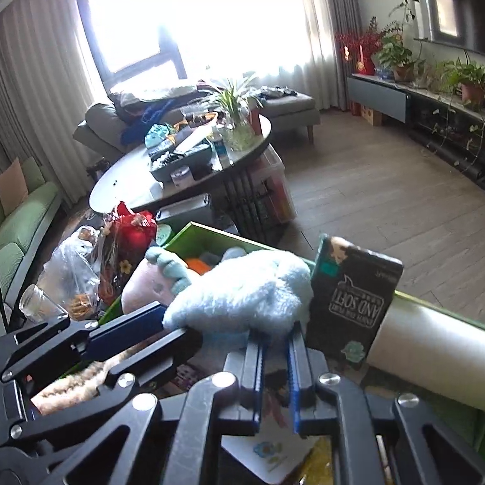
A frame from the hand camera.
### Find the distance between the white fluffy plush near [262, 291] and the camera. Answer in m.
0.107 meters.

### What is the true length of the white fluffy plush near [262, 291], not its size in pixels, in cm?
6.4 centimeters.

